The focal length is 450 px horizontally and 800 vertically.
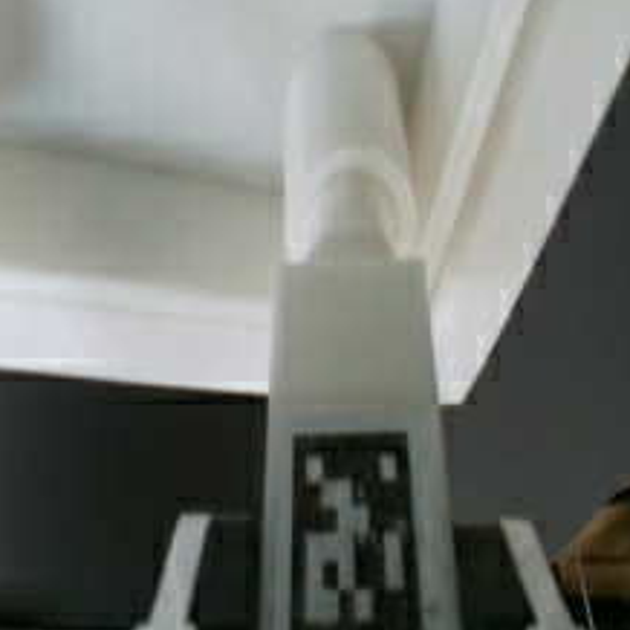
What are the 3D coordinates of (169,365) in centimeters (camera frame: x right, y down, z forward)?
(-4.2, 0.8, 13.1)

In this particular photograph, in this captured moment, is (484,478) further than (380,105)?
Yes

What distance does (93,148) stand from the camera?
124mm

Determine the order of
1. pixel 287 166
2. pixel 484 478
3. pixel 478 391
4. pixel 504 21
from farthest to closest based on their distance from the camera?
pixel 484 478
pixel 478 391
pixel 287 166
pixel 504 21

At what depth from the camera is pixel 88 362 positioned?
12.9 cm

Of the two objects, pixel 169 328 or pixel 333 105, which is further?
pixel 169 328

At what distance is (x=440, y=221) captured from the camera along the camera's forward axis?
0.370ft

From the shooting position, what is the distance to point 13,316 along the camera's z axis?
4.65 inches

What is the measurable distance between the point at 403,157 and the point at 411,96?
2.9 centimetres

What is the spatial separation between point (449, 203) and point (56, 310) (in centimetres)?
10.0

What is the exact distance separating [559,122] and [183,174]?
0.096 meters

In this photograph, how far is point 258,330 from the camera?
0.125m

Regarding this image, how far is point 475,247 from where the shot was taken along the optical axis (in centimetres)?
11.8

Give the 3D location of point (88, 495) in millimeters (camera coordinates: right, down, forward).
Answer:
(-111, 50, 227)

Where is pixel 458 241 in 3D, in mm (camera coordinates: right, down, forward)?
(37, -11, 117)

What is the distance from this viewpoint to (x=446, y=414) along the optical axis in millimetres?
205

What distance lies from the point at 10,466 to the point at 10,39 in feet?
0.465

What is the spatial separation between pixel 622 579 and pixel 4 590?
6.918 ft

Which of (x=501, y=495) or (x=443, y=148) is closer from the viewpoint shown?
(x=443, y=148)

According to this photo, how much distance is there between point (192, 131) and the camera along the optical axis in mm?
123

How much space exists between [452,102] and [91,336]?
0.323ft

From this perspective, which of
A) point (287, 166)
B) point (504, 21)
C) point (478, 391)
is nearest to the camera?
point (504, 21)

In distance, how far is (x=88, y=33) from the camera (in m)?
0.109
